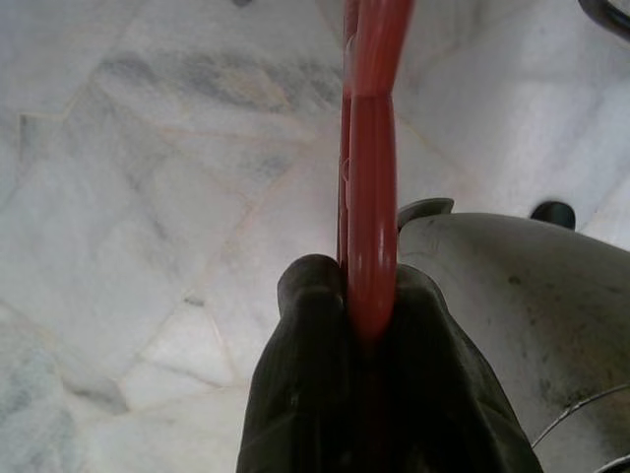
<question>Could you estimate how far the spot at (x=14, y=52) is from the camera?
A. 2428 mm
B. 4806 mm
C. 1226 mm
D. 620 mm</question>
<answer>D</answer>
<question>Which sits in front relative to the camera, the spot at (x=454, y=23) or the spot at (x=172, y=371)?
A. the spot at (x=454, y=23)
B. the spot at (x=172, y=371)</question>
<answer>A</answer>
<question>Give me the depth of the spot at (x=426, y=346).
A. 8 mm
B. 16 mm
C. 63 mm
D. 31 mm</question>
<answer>C</answer>
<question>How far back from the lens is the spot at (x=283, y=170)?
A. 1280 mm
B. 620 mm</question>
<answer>B</answer>
